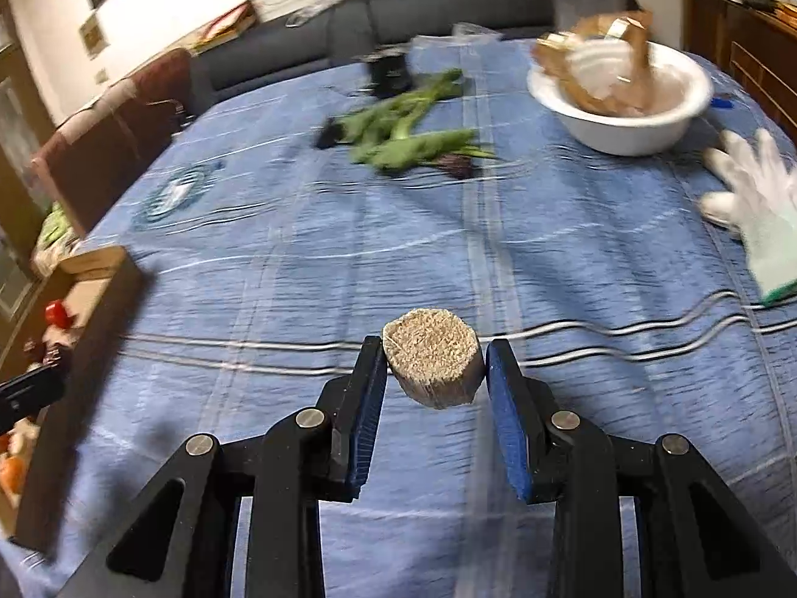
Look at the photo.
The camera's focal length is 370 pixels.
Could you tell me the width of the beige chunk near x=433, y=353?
2.8 centimeters.
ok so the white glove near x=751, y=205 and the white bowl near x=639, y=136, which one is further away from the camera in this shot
The white bowl.
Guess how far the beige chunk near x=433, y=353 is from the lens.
11.3 centimeters.
